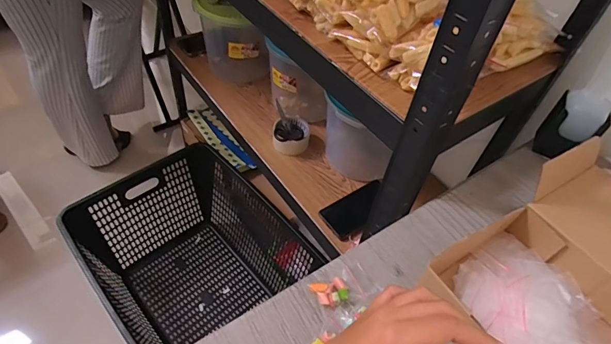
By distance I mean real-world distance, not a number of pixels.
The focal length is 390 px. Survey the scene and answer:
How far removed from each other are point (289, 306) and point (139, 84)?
147.8 cm

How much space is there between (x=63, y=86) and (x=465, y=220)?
1.425m

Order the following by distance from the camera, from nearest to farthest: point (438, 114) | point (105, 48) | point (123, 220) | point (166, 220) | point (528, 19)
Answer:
point (438, 114) < point (528, 19) < point (123, 220) < point (166, 220) < point (105, 48)

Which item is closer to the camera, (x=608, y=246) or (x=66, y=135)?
(x=608, y=246)

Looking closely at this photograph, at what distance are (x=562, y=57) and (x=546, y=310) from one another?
36.6 centimetres

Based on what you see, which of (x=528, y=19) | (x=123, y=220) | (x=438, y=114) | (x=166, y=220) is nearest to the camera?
(x=438, y=114)

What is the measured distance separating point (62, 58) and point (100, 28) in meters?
0.172

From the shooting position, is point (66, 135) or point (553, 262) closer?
point (553, 262)

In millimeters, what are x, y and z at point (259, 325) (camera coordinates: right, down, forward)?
(-45, 150, 378)

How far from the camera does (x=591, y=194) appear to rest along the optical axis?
46.7cm

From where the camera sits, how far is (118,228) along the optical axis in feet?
3.788

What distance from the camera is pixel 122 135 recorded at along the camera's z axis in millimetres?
1719

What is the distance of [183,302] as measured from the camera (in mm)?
1211

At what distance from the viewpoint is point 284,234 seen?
45.58 inches

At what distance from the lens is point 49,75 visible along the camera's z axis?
130.9 centimetres

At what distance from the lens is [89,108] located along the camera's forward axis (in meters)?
1.484

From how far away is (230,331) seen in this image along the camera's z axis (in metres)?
0.375

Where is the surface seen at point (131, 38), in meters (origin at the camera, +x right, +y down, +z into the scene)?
(-0.665, -0.507, 1.476)

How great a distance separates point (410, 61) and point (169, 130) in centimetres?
152.8

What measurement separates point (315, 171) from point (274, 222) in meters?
0.331

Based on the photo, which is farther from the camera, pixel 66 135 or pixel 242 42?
pixel 66 135

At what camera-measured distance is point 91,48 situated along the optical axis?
137.6 cm

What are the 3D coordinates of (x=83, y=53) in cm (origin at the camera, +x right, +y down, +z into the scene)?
(-78.0, -41.4, 135.8)
